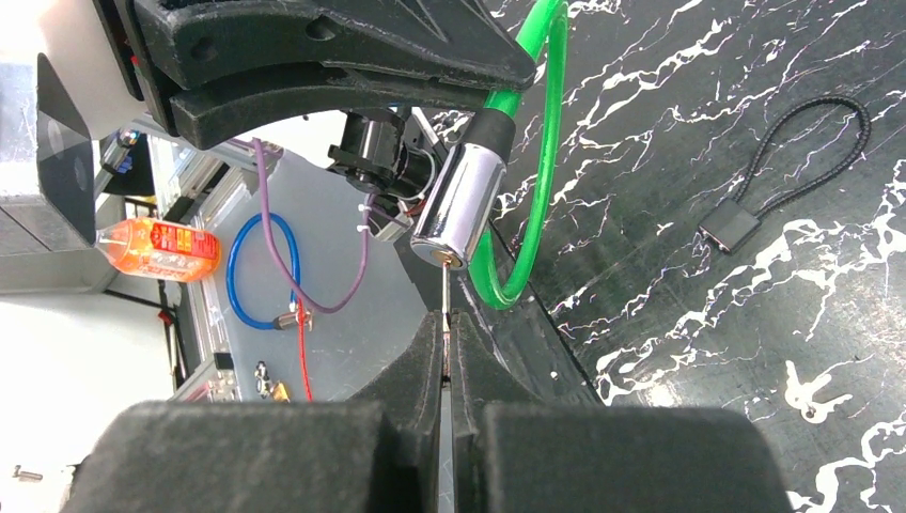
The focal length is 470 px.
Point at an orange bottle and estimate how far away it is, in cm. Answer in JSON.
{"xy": [158, 250], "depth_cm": 74.0}
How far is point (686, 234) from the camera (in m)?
0.396
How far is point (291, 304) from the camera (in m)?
0.676
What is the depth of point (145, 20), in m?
0.115
